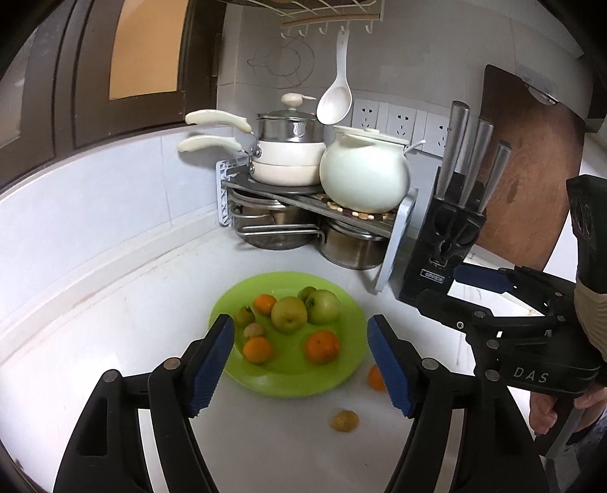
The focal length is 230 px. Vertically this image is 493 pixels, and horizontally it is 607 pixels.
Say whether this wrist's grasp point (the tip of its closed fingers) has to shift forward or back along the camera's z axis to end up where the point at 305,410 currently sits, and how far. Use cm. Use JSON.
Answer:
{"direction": "forward", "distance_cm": 9.3}

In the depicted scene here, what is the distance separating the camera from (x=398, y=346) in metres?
0.085

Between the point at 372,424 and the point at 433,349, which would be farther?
the point at 433,349

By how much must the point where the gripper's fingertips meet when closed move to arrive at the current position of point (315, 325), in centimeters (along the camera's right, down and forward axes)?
(2.1, 6.4, 19.6)

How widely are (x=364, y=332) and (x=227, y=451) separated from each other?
232 millimetres

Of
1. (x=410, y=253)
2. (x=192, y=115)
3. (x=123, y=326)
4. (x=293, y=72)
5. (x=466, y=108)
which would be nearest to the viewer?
(x=466, y=108)

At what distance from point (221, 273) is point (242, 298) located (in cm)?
9.3

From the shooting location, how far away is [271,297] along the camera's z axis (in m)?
0.332

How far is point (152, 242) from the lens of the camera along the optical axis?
0.410 meters

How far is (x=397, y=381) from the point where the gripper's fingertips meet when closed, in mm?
69

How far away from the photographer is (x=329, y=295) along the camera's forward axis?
1.033 ft

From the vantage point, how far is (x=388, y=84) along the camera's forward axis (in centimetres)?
37.8

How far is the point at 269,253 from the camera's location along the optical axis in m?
0.481

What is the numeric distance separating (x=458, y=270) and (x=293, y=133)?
0.362 meters

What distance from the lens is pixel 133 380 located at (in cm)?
6.4

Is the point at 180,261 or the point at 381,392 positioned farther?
the point at 180,261

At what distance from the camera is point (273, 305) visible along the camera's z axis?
0.324 meters

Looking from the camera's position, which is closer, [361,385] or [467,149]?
[361,385]

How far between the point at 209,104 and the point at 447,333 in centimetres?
70.4

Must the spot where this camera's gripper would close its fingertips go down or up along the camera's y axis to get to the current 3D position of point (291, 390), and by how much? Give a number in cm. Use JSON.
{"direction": "down", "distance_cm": 11.3}

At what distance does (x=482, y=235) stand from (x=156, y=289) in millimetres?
650

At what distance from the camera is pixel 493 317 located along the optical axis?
0.298 feet

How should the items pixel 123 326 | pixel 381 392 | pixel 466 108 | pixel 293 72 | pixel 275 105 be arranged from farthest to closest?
pixel 275 105 > pixel 293 72 > pixel 123 326 > pixel 381 392 > pixel 466 108

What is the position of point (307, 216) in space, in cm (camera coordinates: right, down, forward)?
(1.2, -8.3, 46.5)

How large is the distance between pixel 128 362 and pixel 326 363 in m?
0.271

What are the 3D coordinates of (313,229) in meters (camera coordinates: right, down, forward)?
(0.024, -0.054, 0.456)

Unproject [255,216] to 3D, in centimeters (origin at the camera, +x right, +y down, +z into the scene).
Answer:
(-8.2, -7.3, 41.0)
